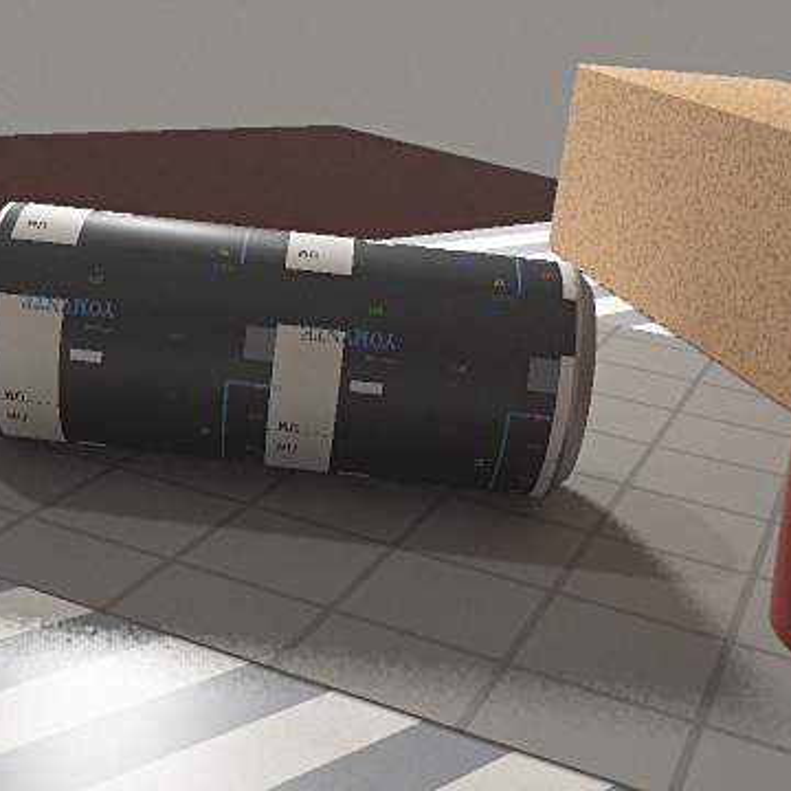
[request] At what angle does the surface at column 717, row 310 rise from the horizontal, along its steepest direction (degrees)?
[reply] 90
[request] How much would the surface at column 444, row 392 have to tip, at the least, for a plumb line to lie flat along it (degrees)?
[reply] 6
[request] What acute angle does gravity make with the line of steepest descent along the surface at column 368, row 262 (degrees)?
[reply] 69
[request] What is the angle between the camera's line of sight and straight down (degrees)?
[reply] 72
